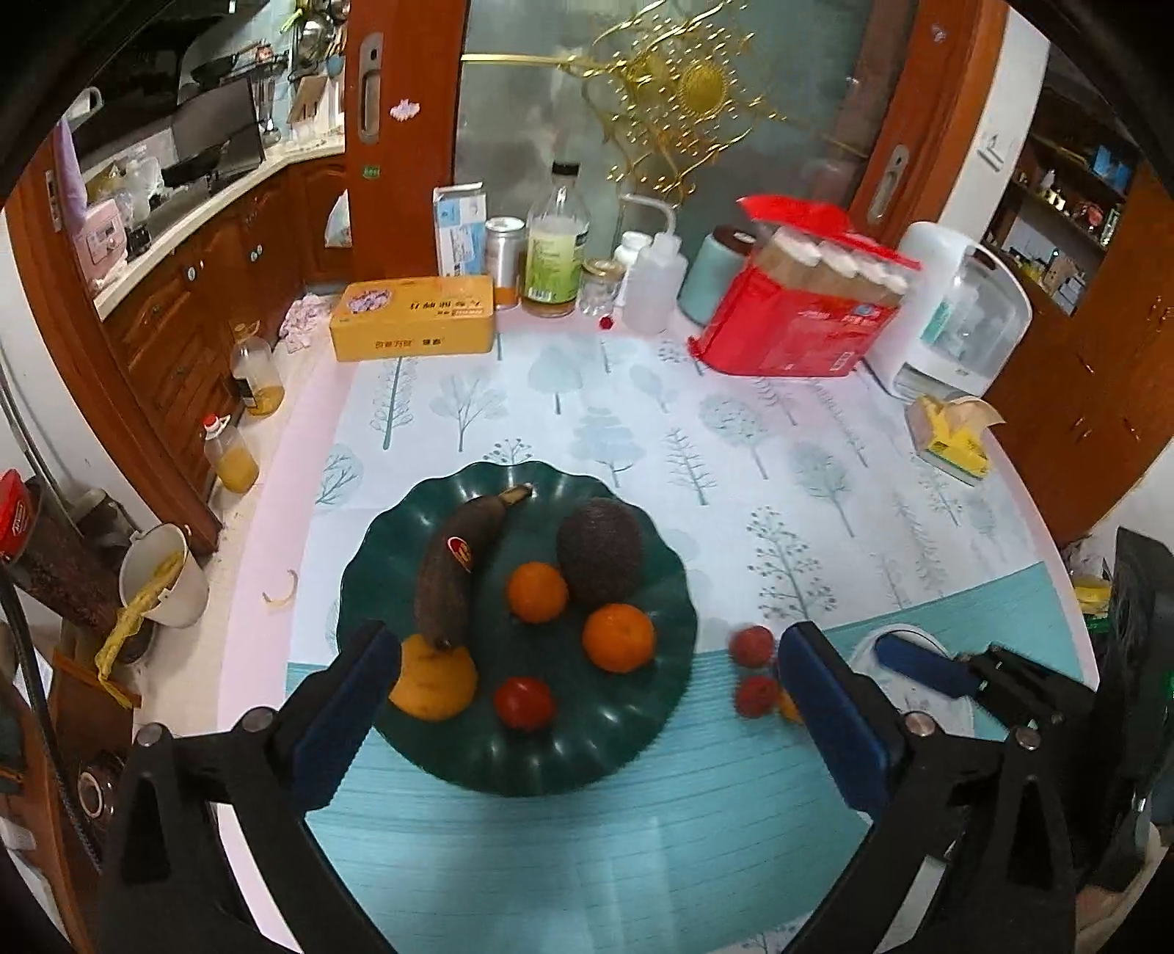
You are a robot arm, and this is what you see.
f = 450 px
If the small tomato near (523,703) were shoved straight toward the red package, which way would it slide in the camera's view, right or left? right
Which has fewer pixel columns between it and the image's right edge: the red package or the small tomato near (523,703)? the red package
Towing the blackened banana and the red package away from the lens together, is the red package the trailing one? no
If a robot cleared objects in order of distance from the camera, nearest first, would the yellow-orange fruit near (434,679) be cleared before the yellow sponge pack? yes
